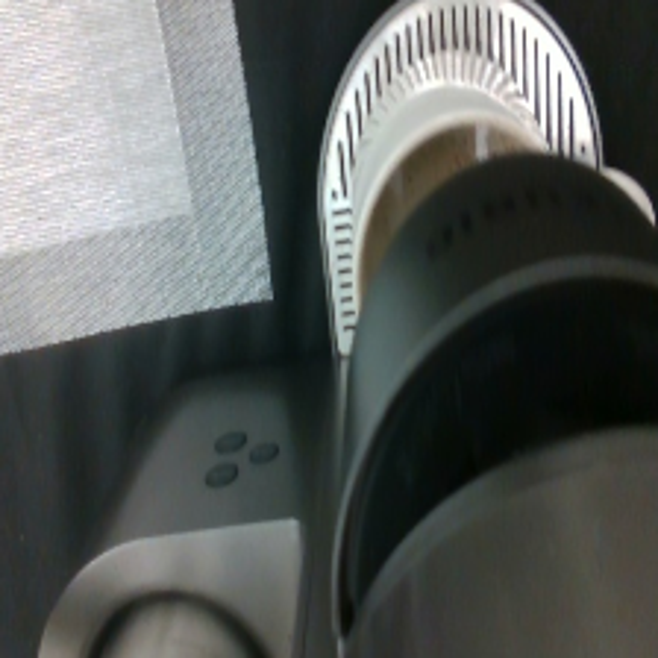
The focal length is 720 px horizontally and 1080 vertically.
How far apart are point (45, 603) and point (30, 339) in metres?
0.130

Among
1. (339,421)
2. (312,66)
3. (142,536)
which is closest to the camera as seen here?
(142,536)

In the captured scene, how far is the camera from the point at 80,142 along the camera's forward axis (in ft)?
1.367

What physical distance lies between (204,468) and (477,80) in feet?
0.600

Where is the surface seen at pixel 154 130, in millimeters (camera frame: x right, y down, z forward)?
(-105, -75, 412)

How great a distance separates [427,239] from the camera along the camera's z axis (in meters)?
0.185

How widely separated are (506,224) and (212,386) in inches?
10.95

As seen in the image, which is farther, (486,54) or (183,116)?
(183,116)

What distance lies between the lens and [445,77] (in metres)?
0.353

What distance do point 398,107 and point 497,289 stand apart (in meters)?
0.215

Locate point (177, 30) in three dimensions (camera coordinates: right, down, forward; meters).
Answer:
(-0.088, -0.109, 0.397)

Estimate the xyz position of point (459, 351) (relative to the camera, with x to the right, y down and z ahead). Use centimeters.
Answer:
(2.5, 0.3, 15.3)

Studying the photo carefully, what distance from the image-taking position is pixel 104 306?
0.441m

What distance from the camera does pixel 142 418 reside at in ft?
1.500

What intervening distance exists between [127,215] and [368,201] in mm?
187

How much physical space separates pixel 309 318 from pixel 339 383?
0.047 meters

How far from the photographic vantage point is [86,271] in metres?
0.436

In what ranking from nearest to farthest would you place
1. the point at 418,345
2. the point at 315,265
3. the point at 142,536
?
the point at 418,345, the point at 142,536, the point at 315,265

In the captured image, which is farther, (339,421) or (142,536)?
(339,421)

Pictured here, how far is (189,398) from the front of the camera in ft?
1.355

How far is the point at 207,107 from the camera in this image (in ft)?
1.332

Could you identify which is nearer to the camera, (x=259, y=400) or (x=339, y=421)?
(x=339, y=421)

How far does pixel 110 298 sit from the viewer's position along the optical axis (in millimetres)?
440
